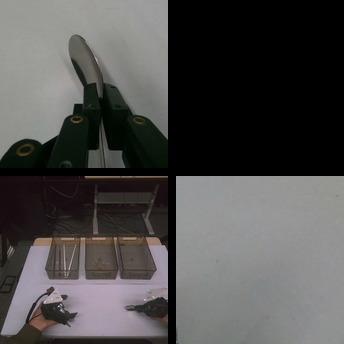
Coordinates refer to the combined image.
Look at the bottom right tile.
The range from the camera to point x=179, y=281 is 6 inches.
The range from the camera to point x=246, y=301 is 5 inches.
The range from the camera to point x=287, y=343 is 5 inches.
